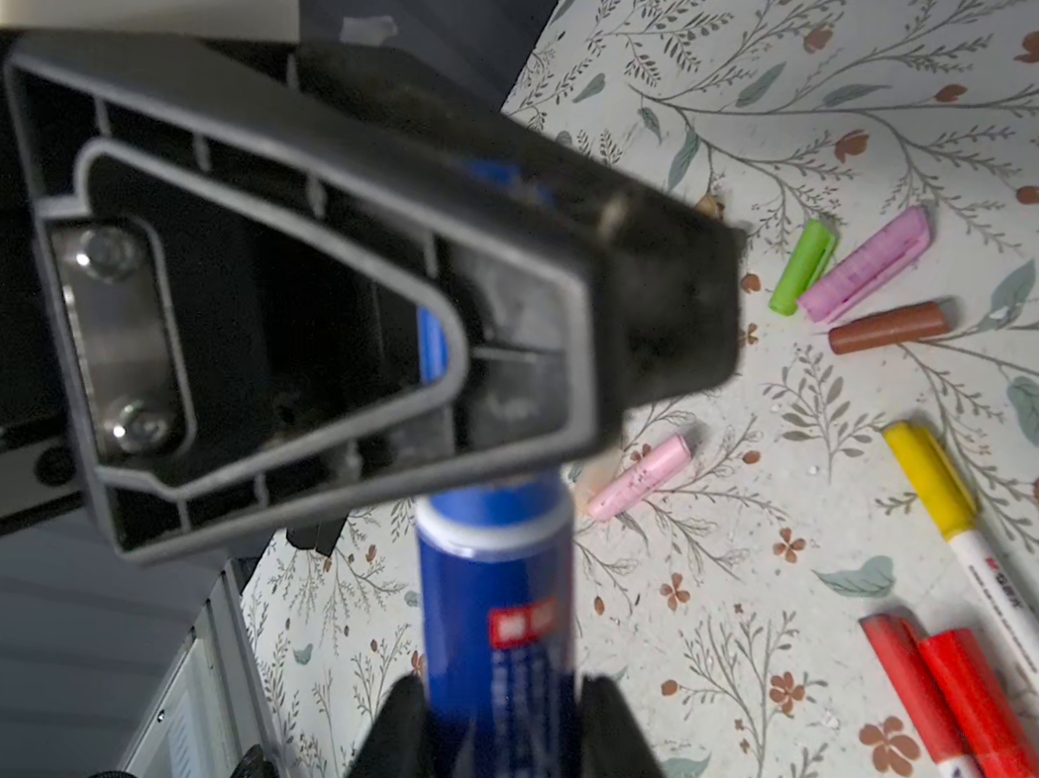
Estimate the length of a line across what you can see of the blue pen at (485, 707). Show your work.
True size: about 1.7 cm
Opposite edges: (429, 711), (574, 702)
Apparent size = sqrt((574 - 429)^2 + (711 - 702)^2) = 145 px
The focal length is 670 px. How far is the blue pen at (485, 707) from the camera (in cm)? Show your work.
Distance from the camera = focal length * true size / apparent size = 670 * 1.7 / 145 = 7.9 cm
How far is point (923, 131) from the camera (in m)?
0.290
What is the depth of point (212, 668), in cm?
58.2
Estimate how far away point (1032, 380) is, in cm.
22.7
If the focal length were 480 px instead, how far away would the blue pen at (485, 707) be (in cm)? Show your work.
Distance from the camera = focal length * true size / apparent size = 480 * 1.7 / 145 = 5.6 cm
